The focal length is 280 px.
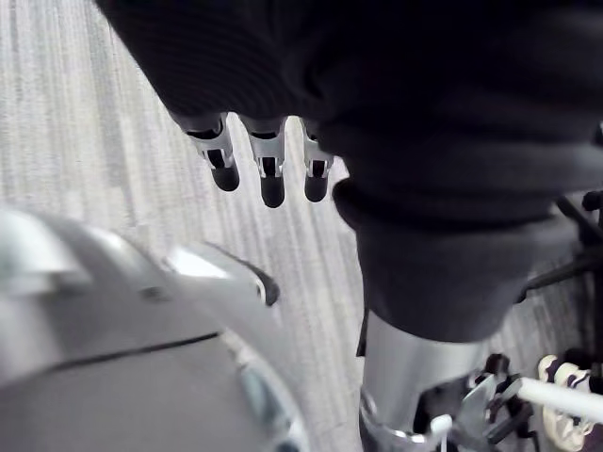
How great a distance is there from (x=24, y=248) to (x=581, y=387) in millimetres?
1109

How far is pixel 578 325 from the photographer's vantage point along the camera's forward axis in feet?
2.918

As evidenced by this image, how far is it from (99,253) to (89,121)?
48.4 cm

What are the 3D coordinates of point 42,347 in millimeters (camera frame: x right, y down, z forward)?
(-120, 49, 128)

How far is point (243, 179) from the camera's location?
1.956ft

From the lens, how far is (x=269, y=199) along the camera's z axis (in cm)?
18.4

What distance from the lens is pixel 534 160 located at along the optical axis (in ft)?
0.155

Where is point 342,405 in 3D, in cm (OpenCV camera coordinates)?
(6.9, 35.1, 59.7)

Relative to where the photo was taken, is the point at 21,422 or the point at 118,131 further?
the point at 118,131

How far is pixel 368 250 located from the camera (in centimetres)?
6.7

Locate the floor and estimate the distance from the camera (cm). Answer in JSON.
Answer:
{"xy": [95, 132], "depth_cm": 52.1}

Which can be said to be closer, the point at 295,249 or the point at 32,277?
the point at 32,277

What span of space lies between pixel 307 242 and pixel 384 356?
54.7 cm

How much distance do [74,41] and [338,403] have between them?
876 millimetres

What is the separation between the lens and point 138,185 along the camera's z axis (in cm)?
53.1

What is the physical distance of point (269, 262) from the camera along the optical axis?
58.9 cm

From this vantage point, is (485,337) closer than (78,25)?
Yes

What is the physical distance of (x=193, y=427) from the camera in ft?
0.491
